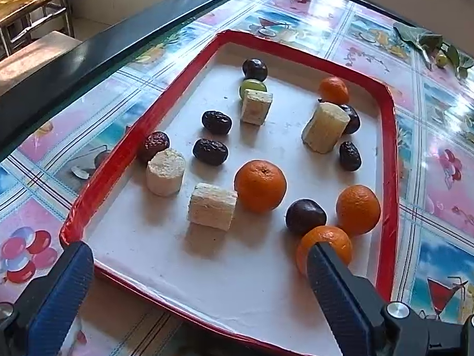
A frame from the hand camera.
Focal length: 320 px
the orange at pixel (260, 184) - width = 3.6 cm
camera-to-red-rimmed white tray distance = 18.9 cm
